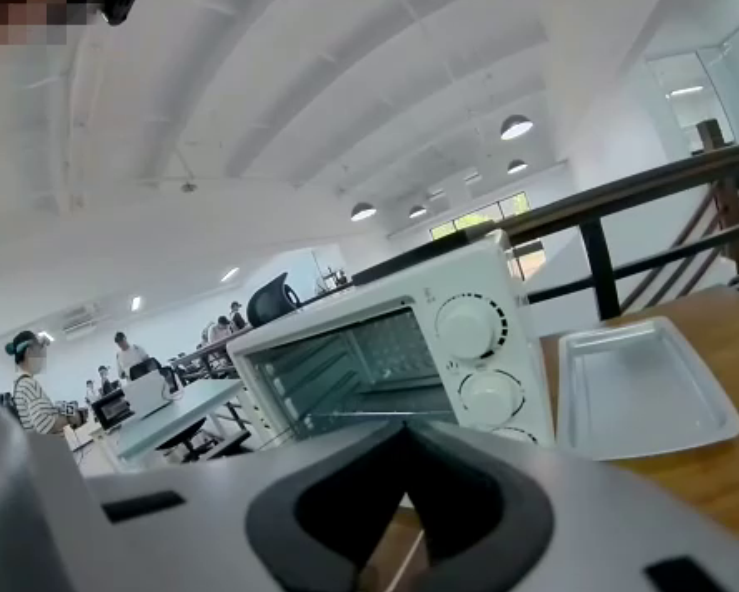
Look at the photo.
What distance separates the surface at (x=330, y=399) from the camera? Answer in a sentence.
It's roughly 49.5 cm from the lens.
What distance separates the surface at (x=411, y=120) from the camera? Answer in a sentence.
It's roughly 385.6 cm from the lens.
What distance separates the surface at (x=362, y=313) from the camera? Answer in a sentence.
It's roughly 22.7 cm from the lens.
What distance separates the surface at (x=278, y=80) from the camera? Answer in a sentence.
It's roughly 251.9 cm from the lens.
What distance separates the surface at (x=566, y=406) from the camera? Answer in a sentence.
It's roughly 26.3 cm from the lens.
